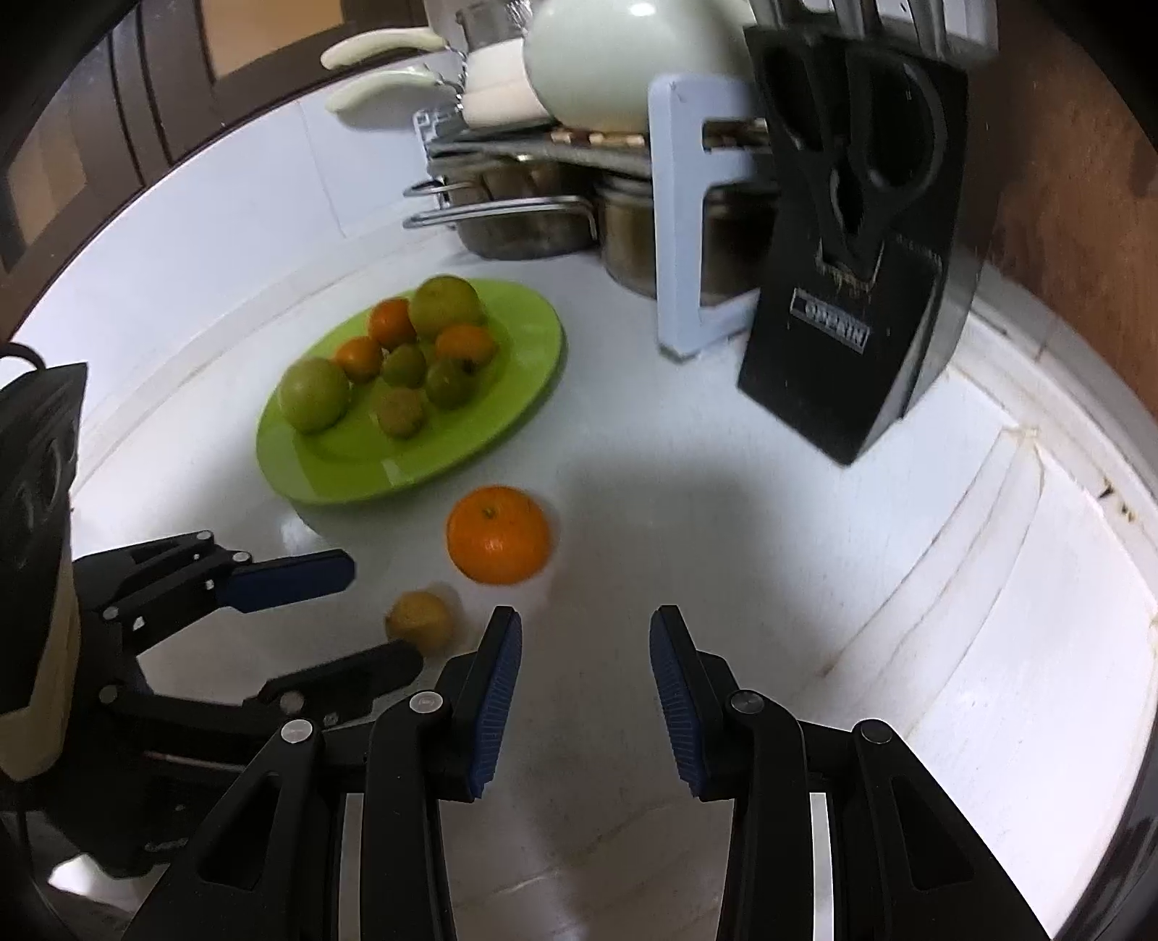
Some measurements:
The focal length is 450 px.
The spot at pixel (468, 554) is 1in above the work surface.
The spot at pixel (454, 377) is 1in above the work surface.
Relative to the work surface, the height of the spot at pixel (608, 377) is 0in.
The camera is 7in above the work surface.
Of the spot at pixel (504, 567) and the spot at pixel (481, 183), the spot at pixel (504, 567) is lower.
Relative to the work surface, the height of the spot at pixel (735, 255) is 2in.
